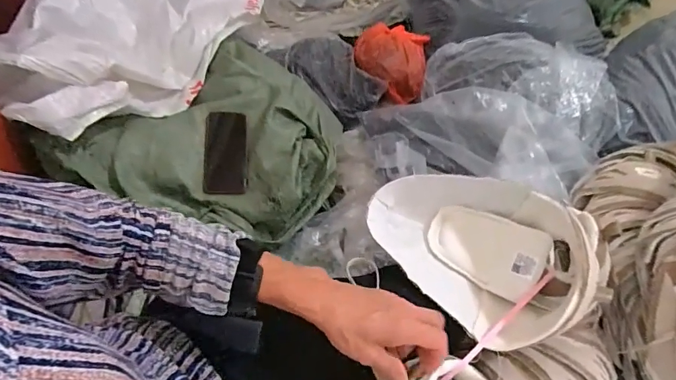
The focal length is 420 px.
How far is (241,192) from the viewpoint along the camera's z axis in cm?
79.7

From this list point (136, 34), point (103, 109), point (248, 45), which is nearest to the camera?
point (103, 109)

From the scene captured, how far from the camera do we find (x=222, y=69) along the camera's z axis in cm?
90.9

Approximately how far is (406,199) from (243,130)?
440mm

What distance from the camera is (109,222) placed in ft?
1.10

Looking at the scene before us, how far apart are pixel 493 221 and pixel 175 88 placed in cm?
72.8

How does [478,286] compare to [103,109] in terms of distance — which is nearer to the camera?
[478,286]

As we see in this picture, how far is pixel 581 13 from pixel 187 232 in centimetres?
113.6

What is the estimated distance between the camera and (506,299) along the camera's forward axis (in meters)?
0.48

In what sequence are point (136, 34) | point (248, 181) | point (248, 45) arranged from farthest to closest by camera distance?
1. point (248, 45)
2. point (136, 34)
3. point (248, 181)

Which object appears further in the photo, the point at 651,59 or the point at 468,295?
the point at 651,59

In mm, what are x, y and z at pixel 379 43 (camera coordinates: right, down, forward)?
(92, -326, 938)

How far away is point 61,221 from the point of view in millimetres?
281

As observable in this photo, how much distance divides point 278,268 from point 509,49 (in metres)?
0.88

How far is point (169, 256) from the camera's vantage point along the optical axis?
0.36m

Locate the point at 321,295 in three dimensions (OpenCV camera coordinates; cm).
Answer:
(-1.5, 9.3, 37.4)

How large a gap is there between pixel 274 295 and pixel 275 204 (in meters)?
0.39

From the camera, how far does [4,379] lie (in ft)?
0.58

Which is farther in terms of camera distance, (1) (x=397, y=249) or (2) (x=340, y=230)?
(2) (x=340, y=230)

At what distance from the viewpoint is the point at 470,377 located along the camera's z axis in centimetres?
42.2

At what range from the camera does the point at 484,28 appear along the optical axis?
40.81 inches

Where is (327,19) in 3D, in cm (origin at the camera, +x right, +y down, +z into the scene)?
(-3.2, -49.8, 123.1)

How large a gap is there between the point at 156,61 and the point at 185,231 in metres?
0.69
